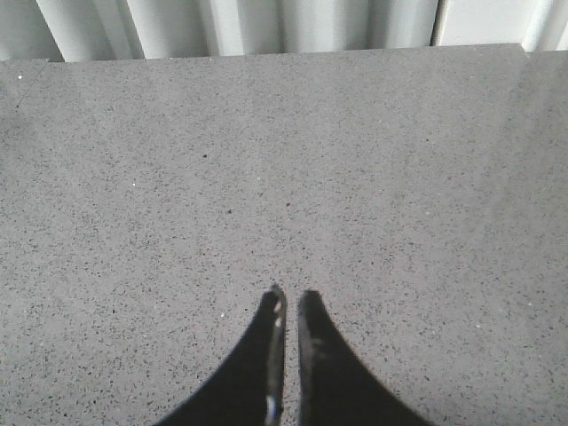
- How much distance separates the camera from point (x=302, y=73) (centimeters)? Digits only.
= 59.7
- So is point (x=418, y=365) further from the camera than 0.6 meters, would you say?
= no
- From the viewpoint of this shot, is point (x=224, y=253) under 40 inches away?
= yes
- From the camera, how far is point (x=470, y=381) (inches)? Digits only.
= 12.6
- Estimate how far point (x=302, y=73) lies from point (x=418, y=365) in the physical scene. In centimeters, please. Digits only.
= 41.0
